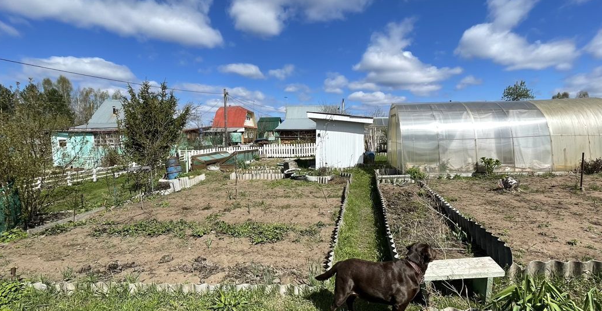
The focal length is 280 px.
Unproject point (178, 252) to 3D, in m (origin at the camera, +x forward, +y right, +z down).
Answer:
(5.30, -2.26, 1.79)

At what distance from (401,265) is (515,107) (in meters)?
14.2

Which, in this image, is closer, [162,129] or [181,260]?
[181,260]

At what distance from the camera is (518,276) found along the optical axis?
375 centimetres

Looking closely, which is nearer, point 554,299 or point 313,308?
point 554,299

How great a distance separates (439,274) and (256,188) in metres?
8.30

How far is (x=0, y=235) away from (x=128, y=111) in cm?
538

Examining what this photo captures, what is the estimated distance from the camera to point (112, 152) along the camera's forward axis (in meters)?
10.3

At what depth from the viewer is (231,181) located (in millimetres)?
12373

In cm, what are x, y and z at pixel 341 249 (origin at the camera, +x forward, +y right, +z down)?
(516, 76, 173)

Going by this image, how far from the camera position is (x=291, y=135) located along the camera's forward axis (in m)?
32.9

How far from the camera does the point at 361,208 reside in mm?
7993

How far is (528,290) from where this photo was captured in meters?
2.56

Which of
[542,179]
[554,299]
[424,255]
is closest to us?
[554,299]

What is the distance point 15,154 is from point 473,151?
50.2 feet

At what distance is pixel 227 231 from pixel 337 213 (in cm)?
289

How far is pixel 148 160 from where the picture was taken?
10527 mm

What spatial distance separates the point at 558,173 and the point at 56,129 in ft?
58.7

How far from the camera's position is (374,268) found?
301cm

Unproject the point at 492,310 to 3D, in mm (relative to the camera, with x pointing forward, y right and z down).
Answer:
(2759, 1912, 1530)

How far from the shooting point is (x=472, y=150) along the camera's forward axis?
12.2 m

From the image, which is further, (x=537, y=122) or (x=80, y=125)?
(x=80, y=125)

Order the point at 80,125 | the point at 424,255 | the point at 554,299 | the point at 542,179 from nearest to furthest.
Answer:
the point at 554,299, the point at 424,255, the point at 542,179, the point at 80,125
